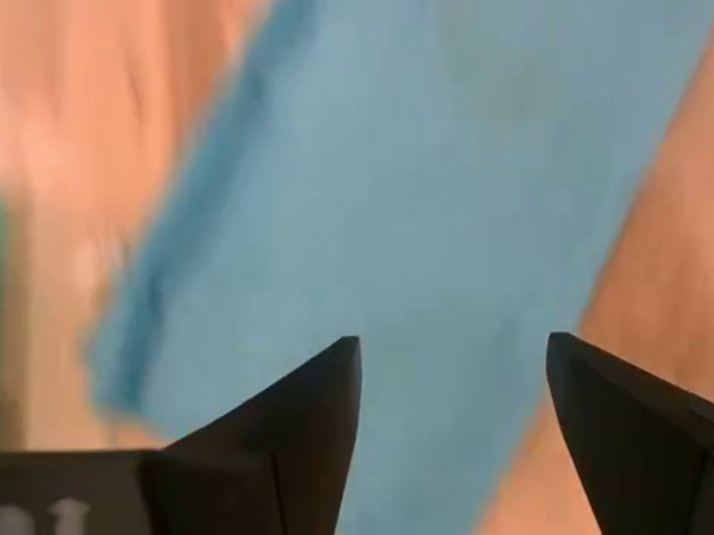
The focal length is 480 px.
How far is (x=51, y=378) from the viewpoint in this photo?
0.251m

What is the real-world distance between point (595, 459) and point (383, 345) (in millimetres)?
118

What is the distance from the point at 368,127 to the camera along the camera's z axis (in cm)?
21.3

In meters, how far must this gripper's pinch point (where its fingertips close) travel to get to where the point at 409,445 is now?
0.089

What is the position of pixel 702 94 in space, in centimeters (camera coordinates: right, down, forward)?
(12.8, -6.5, 16.6)

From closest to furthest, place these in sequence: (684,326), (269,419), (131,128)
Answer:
(269,419)
(684,326)
(131,128)

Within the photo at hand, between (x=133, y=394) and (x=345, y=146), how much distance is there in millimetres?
150

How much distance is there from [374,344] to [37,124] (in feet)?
0.770

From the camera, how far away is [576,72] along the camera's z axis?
184 millimetres

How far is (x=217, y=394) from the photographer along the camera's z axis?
21.6 cm

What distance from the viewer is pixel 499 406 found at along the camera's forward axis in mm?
173

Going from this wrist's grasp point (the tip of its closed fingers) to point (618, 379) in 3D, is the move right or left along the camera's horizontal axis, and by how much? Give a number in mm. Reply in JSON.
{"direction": "right", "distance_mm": 21}

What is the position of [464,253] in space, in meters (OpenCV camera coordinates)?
(0.043, -0.006, 0.188)

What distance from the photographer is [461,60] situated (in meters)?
0.203

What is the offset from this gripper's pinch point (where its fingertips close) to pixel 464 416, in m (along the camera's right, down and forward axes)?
(0.019, 0.036, 0.069)

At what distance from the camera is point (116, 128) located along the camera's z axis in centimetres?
26.6

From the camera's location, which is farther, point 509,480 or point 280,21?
point 280,21

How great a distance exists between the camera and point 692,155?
163mm

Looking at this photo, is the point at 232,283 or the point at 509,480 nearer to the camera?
the point at 509,480

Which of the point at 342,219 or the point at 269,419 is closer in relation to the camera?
the point at 269,419

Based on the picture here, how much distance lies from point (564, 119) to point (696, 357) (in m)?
0.100

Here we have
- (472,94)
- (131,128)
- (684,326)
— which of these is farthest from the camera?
(131,128)

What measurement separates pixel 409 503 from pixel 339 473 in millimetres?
108

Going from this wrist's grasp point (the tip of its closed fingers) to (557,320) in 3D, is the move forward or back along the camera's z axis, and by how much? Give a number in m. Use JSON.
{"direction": "forward", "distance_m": 0.063}

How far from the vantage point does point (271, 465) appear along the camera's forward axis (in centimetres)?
5.8

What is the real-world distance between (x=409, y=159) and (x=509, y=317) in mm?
78

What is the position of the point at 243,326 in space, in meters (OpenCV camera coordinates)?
(-0.049, 0.026, 0.217)
